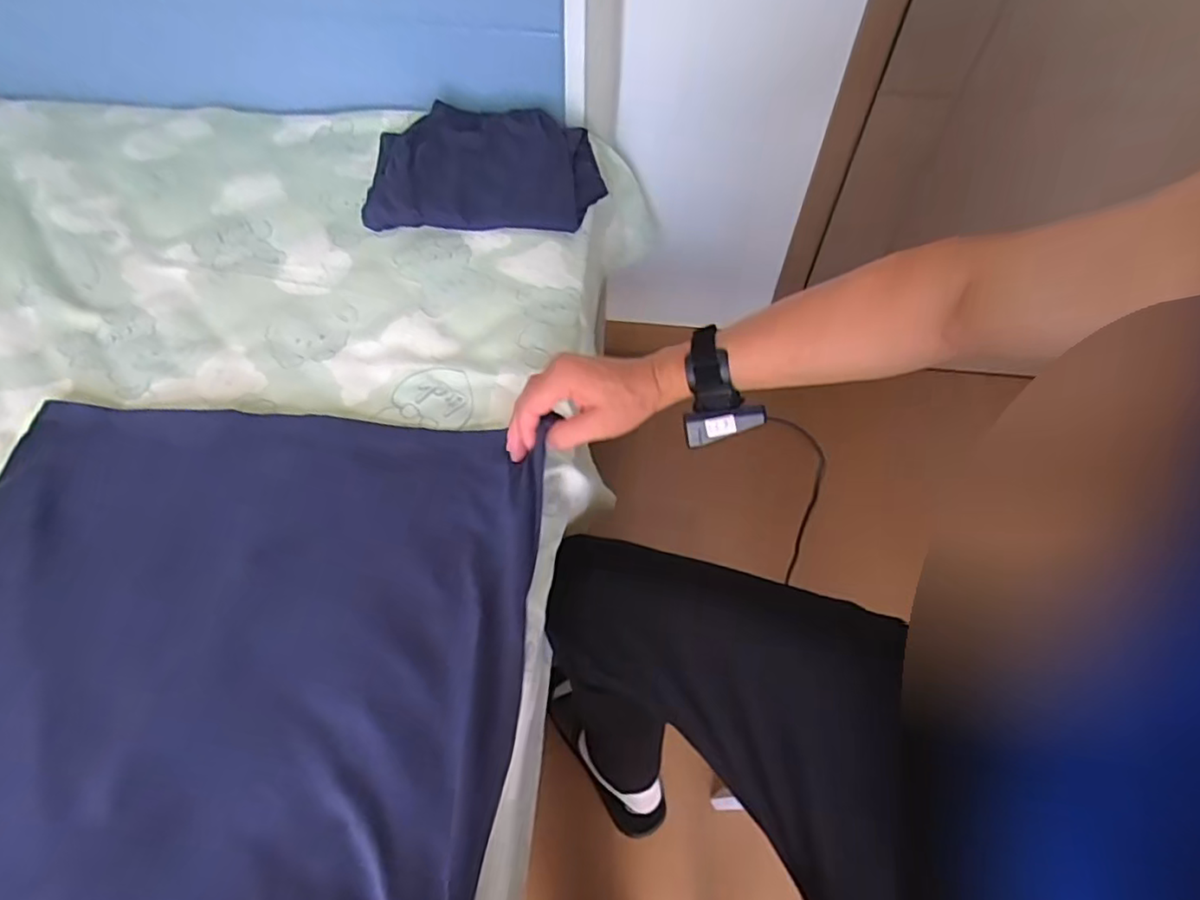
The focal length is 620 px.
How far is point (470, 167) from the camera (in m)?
0.847
